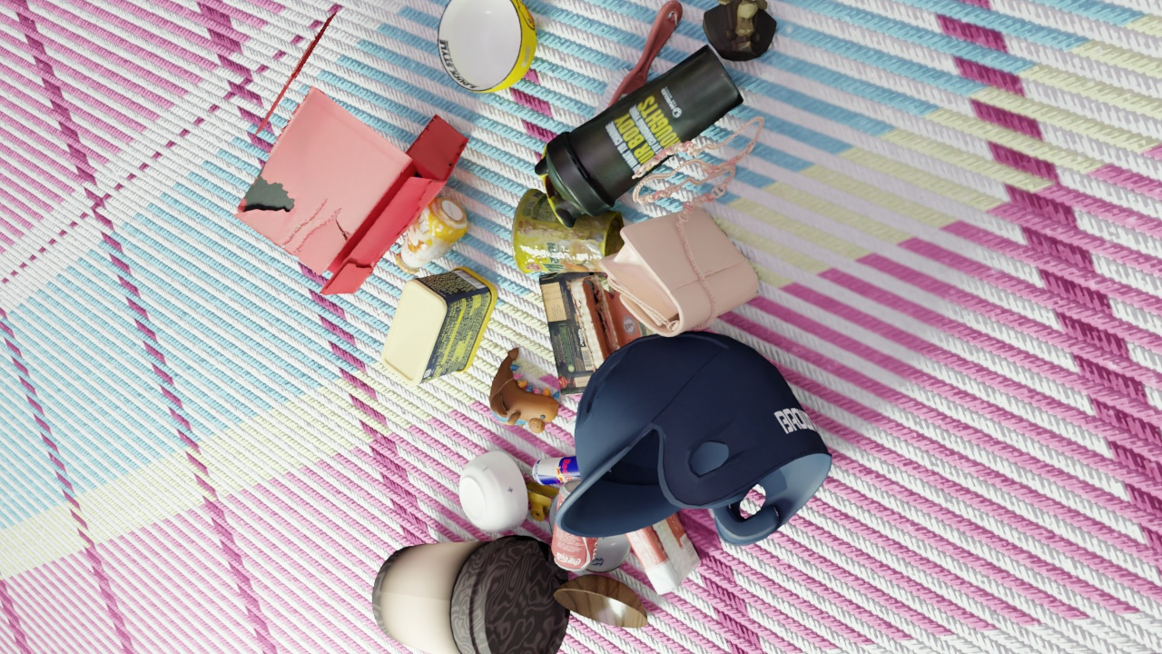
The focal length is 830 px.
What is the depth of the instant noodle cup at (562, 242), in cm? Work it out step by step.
Edge pixels: (512, 225), (624, 225)
True size ≈ 12.7 cm
Size in the image = 624 - 512 = 112 px
Depth = focal length × true size / size in the image = 830 × 12.7 / 112 = 94.1 cm
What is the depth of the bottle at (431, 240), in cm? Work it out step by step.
Edge pixels: (459, 205), (400, 268)
True size ≈ 11.1 cm
Size in the image = √((459 - 400)² + (268 - 205)²) = 86 px
Depth = focal length × true size / size in the image = 830 × 11.1 / 86 = 107.1 cm
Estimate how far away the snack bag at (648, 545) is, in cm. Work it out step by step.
Edge pixels: (555, 526), (691, 572)
True size ≈ 16.8 cm
Size in the image = √((691 - 555)² + (572 - 526)²) = 144 px
Depth = focal length × true size / size in the image = 830 × 16.8 / 144 = 96.8 cm
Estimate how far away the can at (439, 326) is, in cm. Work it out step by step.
Edge pixels: (461, 267), (413, 384)
True size ≈ 16.0 cm
Size in the image = √((461 - 413)² + (384 - 267)²) = 126 px
Depth = focal length × true size / size in the image = 830 × 16.0 / 126 = 105.4 cm
